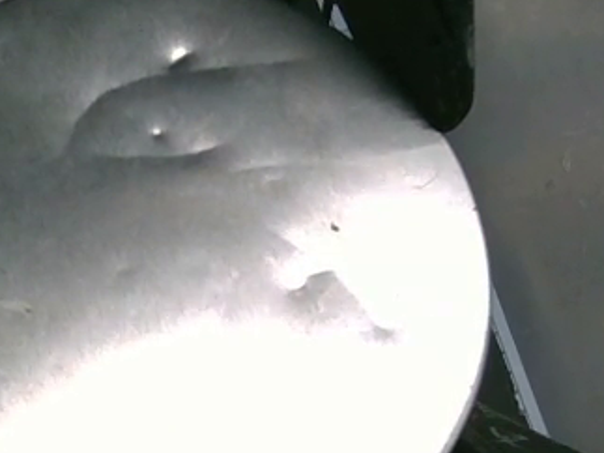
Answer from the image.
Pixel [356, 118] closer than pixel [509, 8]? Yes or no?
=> yes
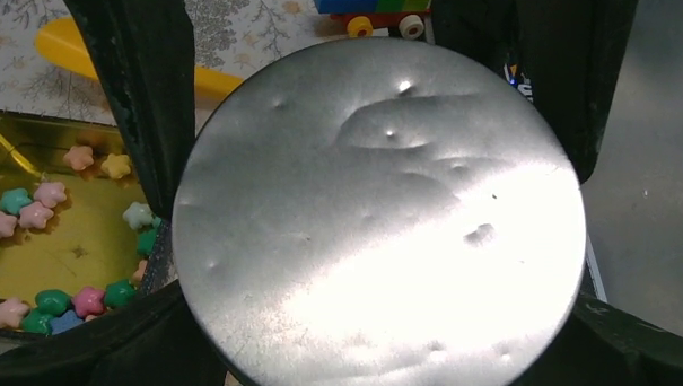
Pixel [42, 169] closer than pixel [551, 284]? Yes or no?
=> no
